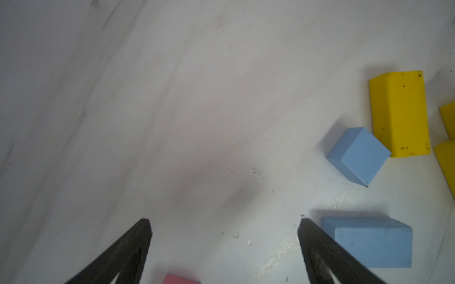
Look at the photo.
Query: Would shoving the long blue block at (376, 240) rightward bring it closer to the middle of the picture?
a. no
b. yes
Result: a
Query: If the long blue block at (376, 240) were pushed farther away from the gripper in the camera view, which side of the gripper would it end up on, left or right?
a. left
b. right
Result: b
